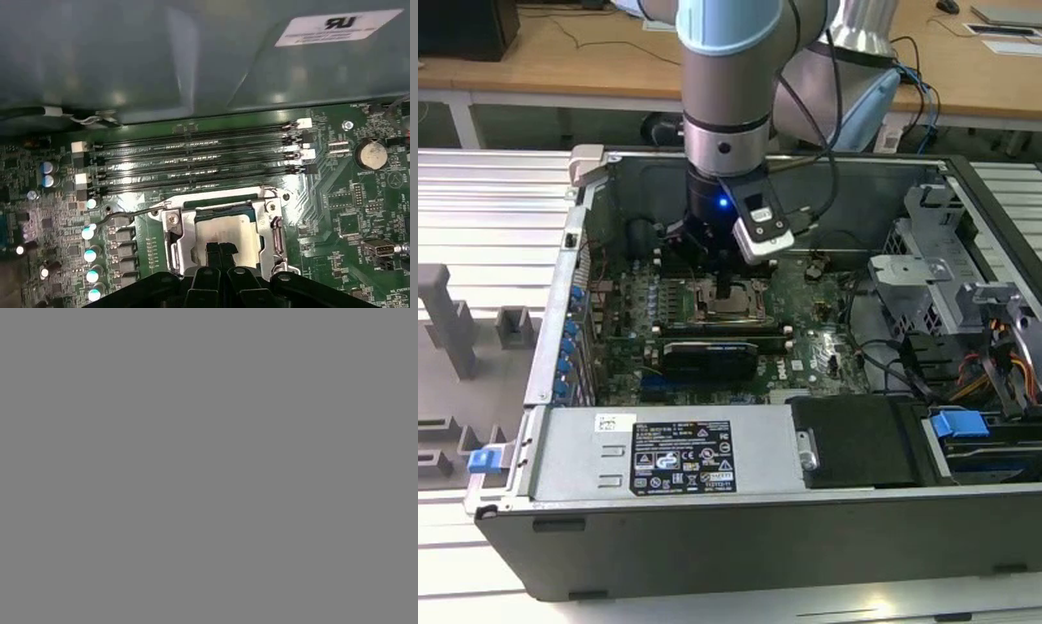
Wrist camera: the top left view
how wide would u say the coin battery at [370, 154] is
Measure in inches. 0.9
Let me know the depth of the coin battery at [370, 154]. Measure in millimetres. 180
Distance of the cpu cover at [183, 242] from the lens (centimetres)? 17.2
